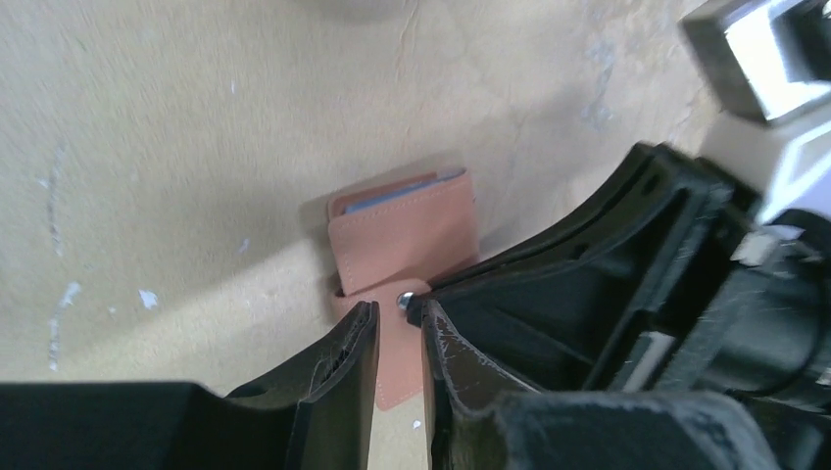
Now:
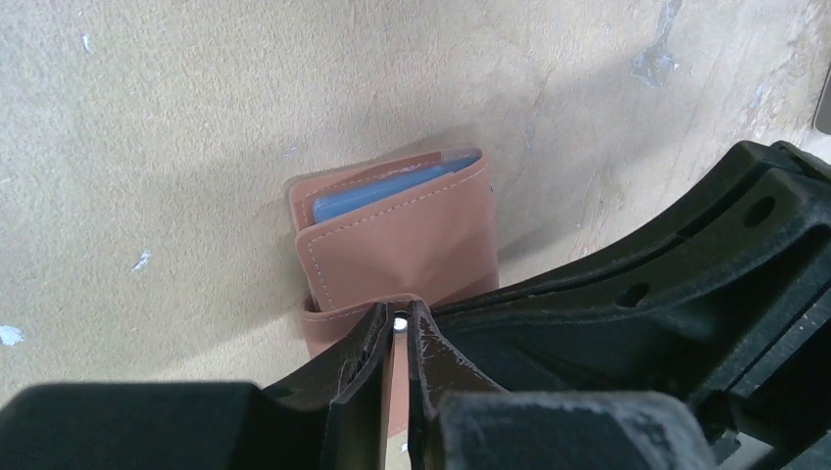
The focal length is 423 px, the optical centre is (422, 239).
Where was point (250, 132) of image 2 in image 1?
[326, 153]
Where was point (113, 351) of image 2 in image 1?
[215, 317]
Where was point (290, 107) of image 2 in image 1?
[354, 136]
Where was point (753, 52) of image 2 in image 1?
[663, 109]
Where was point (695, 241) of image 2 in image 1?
moved
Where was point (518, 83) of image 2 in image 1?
[504, 125]
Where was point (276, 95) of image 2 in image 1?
[346, 127]
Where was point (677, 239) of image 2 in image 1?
moved
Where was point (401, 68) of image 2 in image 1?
[426, 111]
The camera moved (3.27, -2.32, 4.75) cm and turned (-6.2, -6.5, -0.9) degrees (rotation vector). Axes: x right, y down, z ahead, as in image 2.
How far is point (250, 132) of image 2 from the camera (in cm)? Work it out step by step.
Match in image 1: (326, 153)
Lens distortion: small
Corrected for the turn = (326, 153) rotated by (6.2, 6.5, 0.9) degrees = (375, 105)
Parallax in x = 375 − 250 = 125 px
Pixels from centre = 375 − 422 = -47 px
Depth = (focal length × move right − pixels from centre × move ahead) ÷ parallax = (423 × 3.27 − (-47) × 4.75) ÷ 125 = (1383.21 − (-223.25)) ÷ 125 = 1606.46 ÷ 125 = 12.9 cm
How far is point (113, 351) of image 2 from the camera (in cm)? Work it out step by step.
Match in image 1: (215, 317)
Lens distortion: small
Corrected for the turn = (215, 317) rotated by (6.2, 6.5, 0.9) degrees = (273, 265)
Parallax in x = 273 − 113 = 160 px
Pixels from centre = 273 − 422 = -149 px
Depth = (focal length × move right − pixels from centre × move ahead) ÷ parallax = (423 × 3.27 − (-149) × 4.75) ÷ 160 = (1383.21 − (-707.75)) ÷ 160 = 2090.96 ÷ 160 = 13.1 cm
